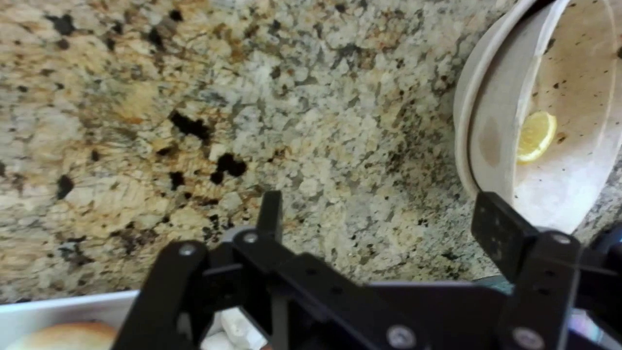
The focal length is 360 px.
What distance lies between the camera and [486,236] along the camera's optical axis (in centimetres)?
14.9

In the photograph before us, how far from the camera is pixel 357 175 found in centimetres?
31.6

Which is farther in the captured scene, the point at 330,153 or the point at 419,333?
the point at 330,153

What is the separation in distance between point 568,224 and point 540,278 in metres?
0.281

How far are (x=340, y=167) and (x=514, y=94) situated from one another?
14.0 cm

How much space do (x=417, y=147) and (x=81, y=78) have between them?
0.261 m

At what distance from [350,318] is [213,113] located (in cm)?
20.2

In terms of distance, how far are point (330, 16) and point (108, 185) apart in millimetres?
191

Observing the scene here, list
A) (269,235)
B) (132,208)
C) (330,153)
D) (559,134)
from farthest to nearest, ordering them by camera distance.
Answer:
(559,134), (330,153), (132,208), (269,235)

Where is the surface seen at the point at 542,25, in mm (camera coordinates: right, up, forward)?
(132, 87, 206)

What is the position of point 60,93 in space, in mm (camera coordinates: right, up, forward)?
(-150, 49, 211)

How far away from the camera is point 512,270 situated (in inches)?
5.15

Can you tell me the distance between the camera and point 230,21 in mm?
224

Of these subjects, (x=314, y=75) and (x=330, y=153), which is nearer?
(x=314, y=75)

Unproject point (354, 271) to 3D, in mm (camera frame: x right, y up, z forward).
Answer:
(43, -99, 370)

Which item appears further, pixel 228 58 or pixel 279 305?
pixel 228 58

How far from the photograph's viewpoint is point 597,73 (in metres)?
0.332

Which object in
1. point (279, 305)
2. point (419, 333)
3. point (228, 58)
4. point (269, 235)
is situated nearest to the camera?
point (419, 333)

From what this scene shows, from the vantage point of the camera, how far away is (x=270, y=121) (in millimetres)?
264

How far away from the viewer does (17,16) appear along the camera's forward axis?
7.46 inches

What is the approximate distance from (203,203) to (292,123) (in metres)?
0.092

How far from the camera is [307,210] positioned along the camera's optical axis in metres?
0.313

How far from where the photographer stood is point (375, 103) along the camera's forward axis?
0.952 feet
